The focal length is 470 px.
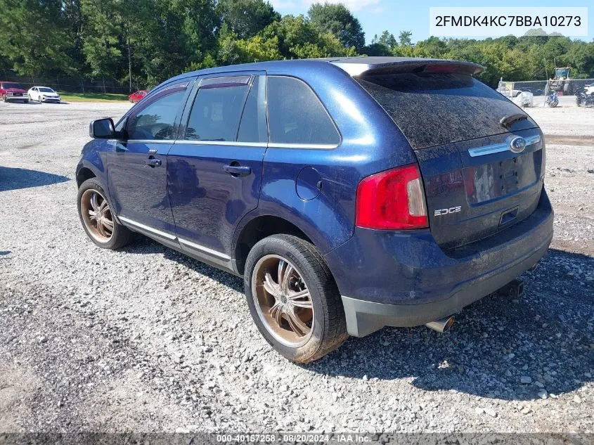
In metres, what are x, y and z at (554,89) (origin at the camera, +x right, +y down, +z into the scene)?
(18.16, -9.35, 33.22)

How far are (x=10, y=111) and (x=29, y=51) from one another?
26846 millimetres

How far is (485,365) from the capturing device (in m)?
2.98

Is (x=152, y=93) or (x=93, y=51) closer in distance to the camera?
(x=152, y=93)

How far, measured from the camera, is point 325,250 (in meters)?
2.69

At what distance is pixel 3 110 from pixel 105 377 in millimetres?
33017

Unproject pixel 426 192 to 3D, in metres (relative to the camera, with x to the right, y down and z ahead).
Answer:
(0.69, -0.16, 2.51)

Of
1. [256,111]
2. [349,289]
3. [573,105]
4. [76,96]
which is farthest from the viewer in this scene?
[76,96]

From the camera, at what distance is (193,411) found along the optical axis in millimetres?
2652

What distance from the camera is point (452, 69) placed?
3.24m

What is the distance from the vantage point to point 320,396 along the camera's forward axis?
9.16ft

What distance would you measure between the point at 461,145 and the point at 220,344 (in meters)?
2.08

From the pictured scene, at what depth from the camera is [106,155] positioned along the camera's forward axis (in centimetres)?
474

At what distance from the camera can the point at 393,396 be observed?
2.75 meters

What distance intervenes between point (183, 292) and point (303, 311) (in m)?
1.45

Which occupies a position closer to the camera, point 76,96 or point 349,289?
point 349,289

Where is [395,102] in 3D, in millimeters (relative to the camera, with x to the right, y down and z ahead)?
(570, -696, 2732)

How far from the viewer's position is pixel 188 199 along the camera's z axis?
3680 millimetres

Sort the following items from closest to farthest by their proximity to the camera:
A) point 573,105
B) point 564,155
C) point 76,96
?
point 564,155 → point 573,105 → point 76,96

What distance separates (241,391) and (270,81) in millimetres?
2041

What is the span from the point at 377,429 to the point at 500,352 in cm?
112

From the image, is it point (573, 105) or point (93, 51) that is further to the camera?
point (93, 51)

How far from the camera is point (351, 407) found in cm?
268
